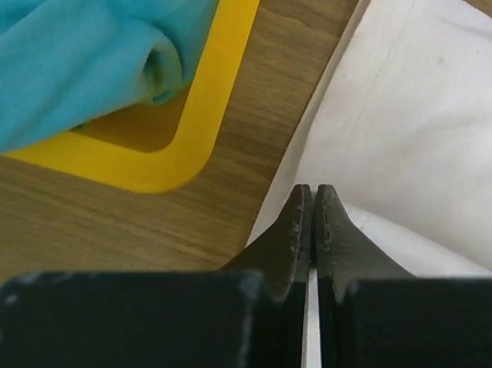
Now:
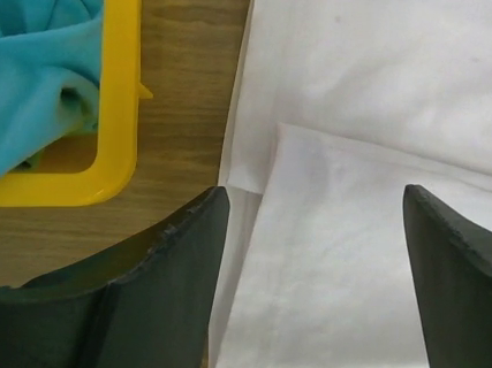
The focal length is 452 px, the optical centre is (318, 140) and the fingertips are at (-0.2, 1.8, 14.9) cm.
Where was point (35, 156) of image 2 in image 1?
[98, 119]
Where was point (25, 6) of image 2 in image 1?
out of view
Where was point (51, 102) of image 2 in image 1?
[137, 61]
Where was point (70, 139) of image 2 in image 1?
[132, 109]
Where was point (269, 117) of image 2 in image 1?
[344, 143]
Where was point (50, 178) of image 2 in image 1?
[108, 147]
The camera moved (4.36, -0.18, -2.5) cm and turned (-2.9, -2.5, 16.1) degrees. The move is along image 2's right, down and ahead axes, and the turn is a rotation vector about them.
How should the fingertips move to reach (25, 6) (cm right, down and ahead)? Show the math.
Match in image 1: out of view, so can't triangulate
Depth by eye: about 20.4 cm
Right of the camera: about -13.4 cm
Down from the camera: about -6.1 cm
Offset = (right, down, depth) - fingertips = (-13.4, -6.1, 20.4) - (-0.2, 1.8, 14.9) = (-13.2, -7.9, 5.5) cm
Is that point where the fingertips would close? no
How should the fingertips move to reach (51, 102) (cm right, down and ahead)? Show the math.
Match in image 1: (137, 61)
Lens distortion: small
With the camera's turn undone = (137, 61) rotated by (2.9, 2.5, -16.1) degrees = (140, 89)
Disparity in x = 140 - 51 = 89 px
Pixels from centre = 140 - 318 = -178 px
Depth = (focal length * move right - pixels from centre * move ahead) / disparity = (452 * 4.36 - (-178) * (-2.5)) / 89 = (1970.72 - 445) / 89 = 1525.72 / 89 = 17.1 cm
Right of the camera = (x - centre x) * depth / focal length = (51 - 318) * 17.1 / 452 = -10.1 cm
Down from the camera = (y - centre y) * depth / focal length = (102 - 140) * 17.1 / 452 = -1.4 cm
Offset = (right, down, depth) - fingertips = (-10.1, -1.4, 17.1) - (-0.2, 1.8, 14.9) = (-9.9, -3.2, 2.2) cm
Is that point where the fingertips would close? no
